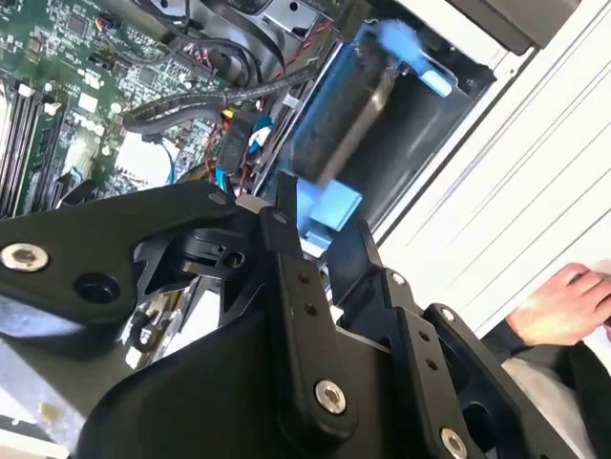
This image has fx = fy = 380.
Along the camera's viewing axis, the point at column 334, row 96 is 180 mm out.
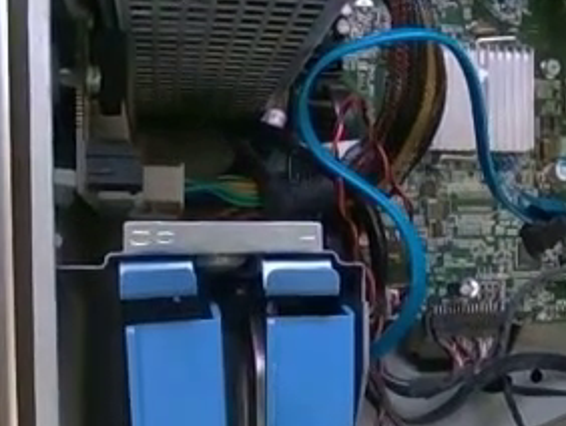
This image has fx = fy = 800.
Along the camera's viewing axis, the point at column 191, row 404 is 171 mm out.
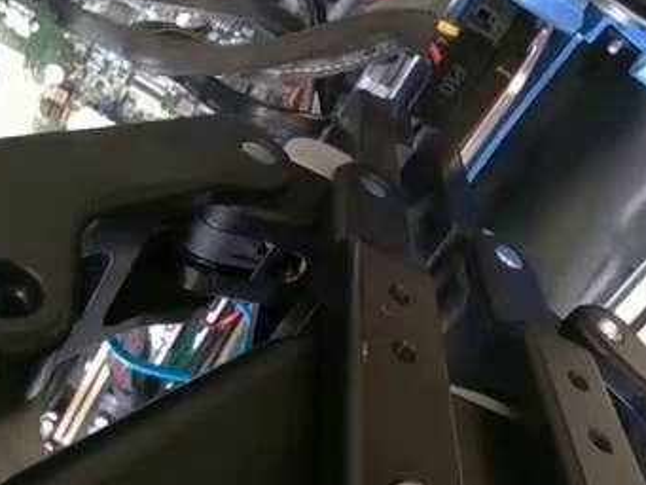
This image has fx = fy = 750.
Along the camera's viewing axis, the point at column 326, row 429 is 79 mm out.
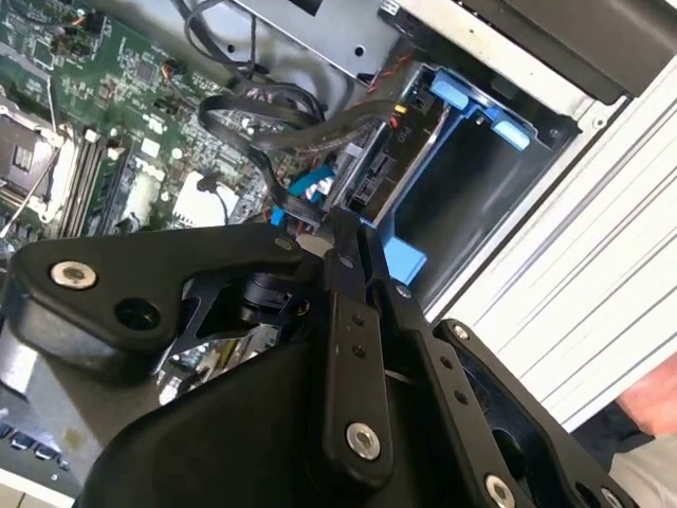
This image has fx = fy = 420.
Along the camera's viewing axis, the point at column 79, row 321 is 64 mm out.
